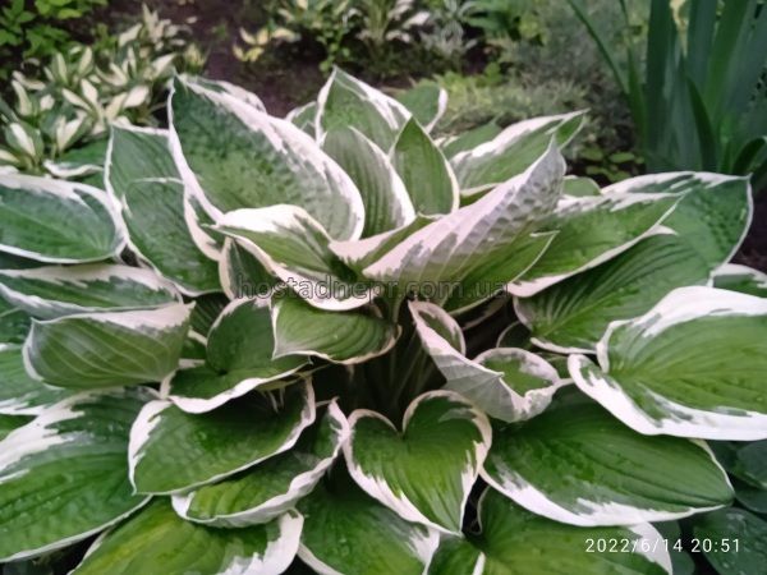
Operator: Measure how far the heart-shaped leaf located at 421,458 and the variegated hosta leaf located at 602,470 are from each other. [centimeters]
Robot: 15.8 centimetres
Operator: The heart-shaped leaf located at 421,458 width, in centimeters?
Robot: 12.4 centimetres
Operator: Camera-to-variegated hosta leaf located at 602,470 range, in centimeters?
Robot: 103.5 centimetres
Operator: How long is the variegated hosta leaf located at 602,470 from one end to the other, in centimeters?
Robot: 21.1 centimetres
